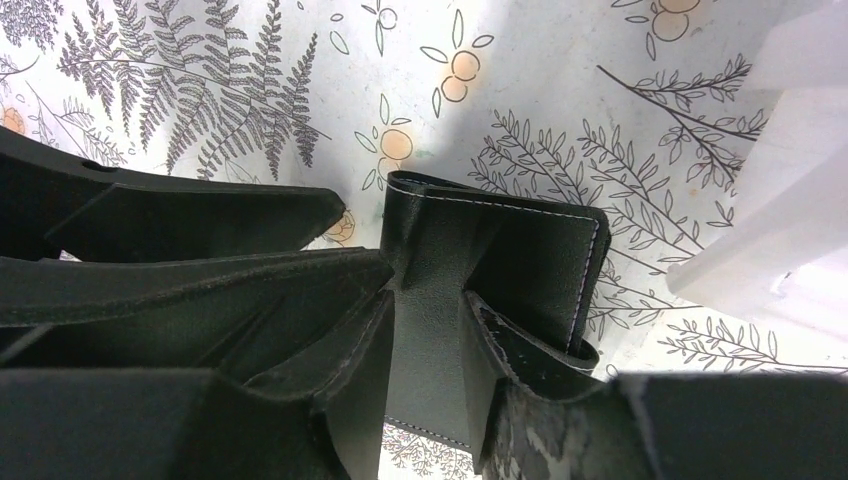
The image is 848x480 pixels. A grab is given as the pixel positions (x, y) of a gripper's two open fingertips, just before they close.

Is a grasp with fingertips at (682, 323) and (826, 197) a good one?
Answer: Yes

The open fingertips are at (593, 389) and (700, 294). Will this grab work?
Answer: No

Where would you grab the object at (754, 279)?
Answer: [[720, 318], [759, 193]]

